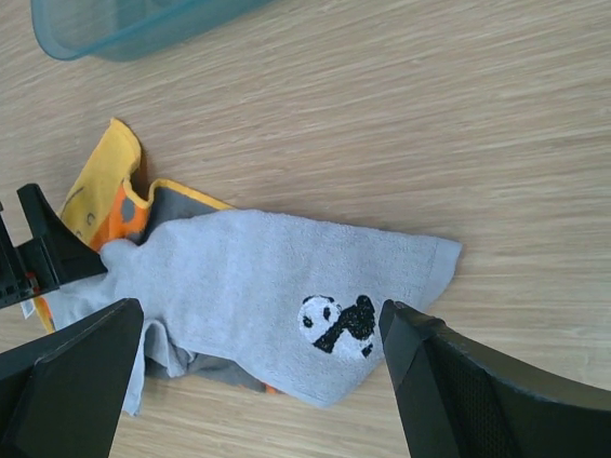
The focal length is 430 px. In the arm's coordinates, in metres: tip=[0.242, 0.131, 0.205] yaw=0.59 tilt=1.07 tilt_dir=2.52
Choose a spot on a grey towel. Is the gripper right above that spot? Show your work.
Grey towel: pixel (276, 293)
Where the gripper would land: (402, 299)
Gap right in the picture ≈ -0.095 m
Gap up in the picture ≈ 0.005 m
Picture right, in the arm's axes = (cos(yaw), sin(yaw)) = (cos(0.59), sin(0.59)) = (0.831, 0.556)
Picture up, in the arm's axes = (-sin(yaw), cos(yaw)) = (-0.556, 0.831)
Move = gap right × picture right + gap up × picture up = -0.095 × (0.831, 0.556) + 0.005 × (-0.556, 0.831) = (-0.082, -0.049) m
New position = tip + move = (0.242, 0.131) + (-0.082, -0.049) = (0.160, 0.082) m
Distance to move = √((-0.082)² + (-0.049)²) = 0.096 m
Lined up (within 0.02 m)? 0.096 ≥ 0.02, so no
